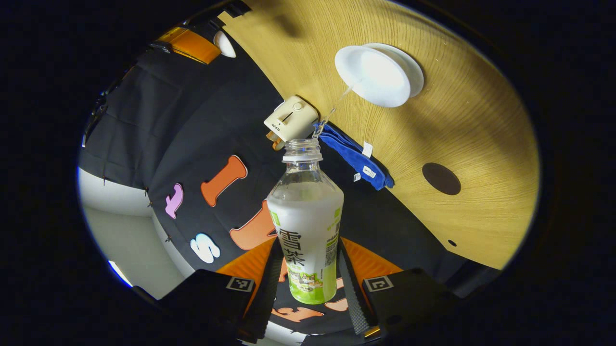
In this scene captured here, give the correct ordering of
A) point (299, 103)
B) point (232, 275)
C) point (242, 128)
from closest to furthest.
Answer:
point (232, 275) < point (299, 103) < point (242, 128)

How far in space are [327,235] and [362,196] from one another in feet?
1.73

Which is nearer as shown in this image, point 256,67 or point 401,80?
point 401,80

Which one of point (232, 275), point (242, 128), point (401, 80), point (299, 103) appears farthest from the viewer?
point (242, 128)

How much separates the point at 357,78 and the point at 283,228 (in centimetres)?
18.0

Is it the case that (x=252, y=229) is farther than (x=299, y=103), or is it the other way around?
(x=252, y=229)

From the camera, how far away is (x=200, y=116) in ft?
1.62

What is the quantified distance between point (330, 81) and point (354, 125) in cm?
15.3

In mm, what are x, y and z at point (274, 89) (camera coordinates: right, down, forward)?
(-139, -402, 524)

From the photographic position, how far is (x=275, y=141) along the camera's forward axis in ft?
1.88

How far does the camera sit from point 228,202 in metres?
0.61

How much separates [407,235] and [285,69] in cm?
81.0

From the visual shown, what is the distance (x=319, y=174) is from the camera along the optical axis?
0.11 metres

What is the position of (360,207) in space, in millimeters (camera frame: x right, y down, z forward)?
(208, 142, 572)

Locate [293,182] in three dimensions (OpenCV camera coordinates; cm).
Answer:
(-1.0, 0.5, 10.1)

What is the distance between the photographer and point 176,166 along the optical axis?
1.775ft

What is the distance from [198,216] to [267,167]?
47.3cm

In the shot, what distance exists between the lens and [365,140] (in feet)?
1.33

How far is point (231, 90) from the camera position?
0.49m

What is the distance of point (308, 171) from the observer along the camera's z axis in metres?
0.10

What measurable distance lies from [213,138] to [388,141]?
2.042ft

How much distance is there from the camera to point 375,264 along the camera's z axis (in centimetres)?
8.3

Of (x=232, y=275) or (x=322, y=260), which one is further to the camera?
(x=322, y=260)
